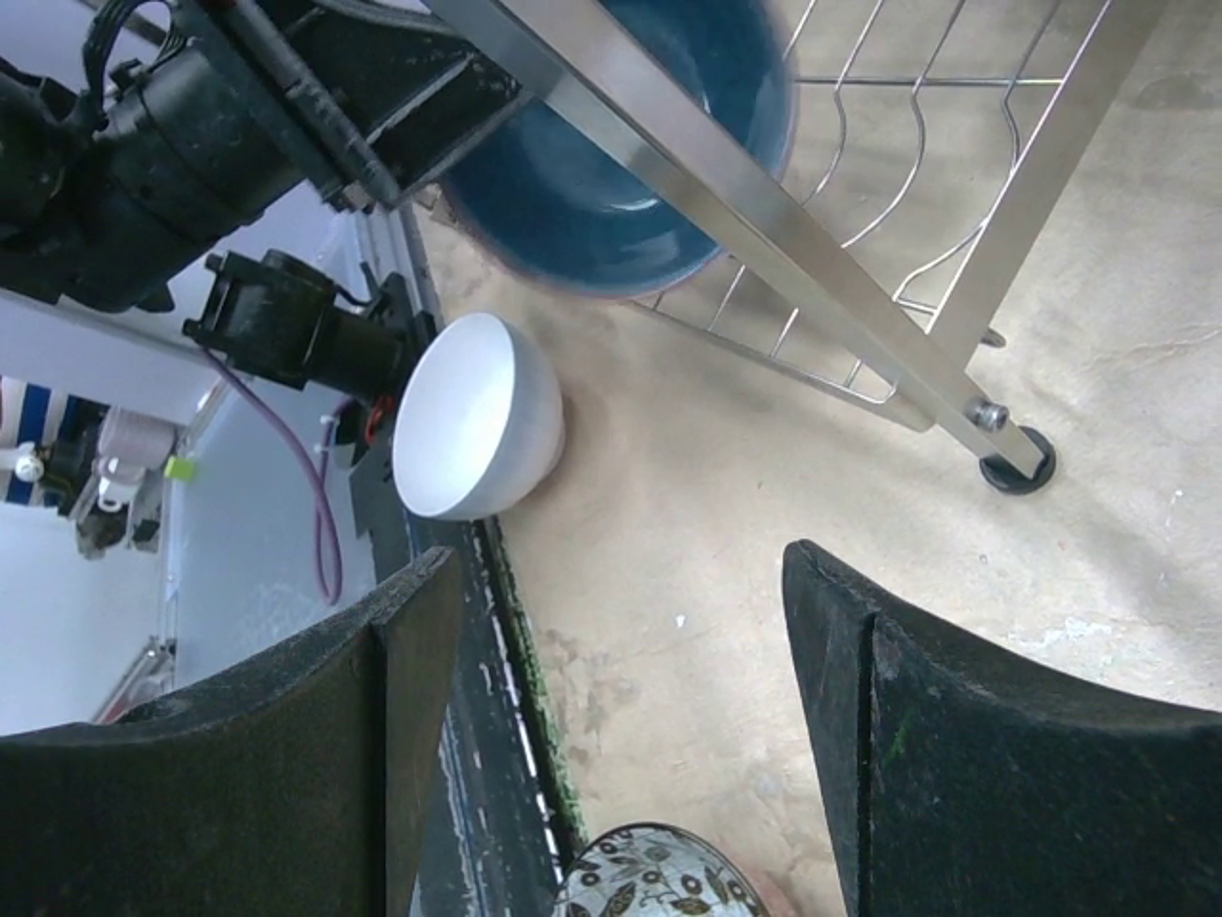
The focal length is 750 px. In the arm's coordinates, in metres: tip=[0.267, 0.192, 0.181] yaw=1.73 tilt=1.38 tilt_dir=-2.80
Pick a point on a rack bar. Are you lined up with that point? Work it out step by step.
Rack bar: pixel (579, 62)
Going straight down, the gripper lands at: (956, 650)
Offset right in the picture ~ 0.047 m (as if seen from straight overhead; perspective puts the point's pixel left of the landing spot)
Offset up in the picture ~ 0.046 m
Picture right, in the arm's axes = (cos(yaw), sin(yaw)) = (cos(1.73), sin(1.73)) = (-0.159, 0.987)
Picture up, in the arm's axes = (-sin(yaw), cos(yaw)) = (-0.987, -0.159)
Move = offset right * picture right + offset up * picture up = 0.047 * (-0.159, 0.987) + 0.046 * (-0.987, -0.159) = (-0.053, 0.039) m
New position = tip + move = (0.267, 0.192) + (-0.053, 0.039) = (0.214, 0.231) m
Distance to move = sqrt((-0.053)**2 + 0.039**2) = 0.066 m
Lined up (within 0.02 m)? 0.066 >= 0.02, so no
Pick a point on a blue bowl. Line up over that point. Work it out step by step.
Blue bowl: pixel (569, 220)
Going straight down, the gripper lands at: (956, 650)
Offset right in the picture ~ -0.078 m
Offset up in the picture ~ 0.164 m
Picture right, in the arm's axes = (cos(yaw), sin(yaw)) = (cos(1.73), sin(1.73)) = (-0.159, 0.987)
Picture up, in the arm's axes = (-sin(yaw), cos(yaw)) = (-0.987, -0.159)
Move = offset right * picture right + offset up * picture up = -0.078 * (-0.159, 0.987) + 0.164 * (-0.987, -0.159) = (-0.149, -0.103) m
New position = tip + move = (0.267, 0.192) + (-0.149, -0.103) = (0.118, 0.089) m
Distance to move = sqrt((-0.149)**2 + (-0.103)**2) = 0.181 m
Lined up already (within 0.02 m)? 0.181 >= 0.02, so no
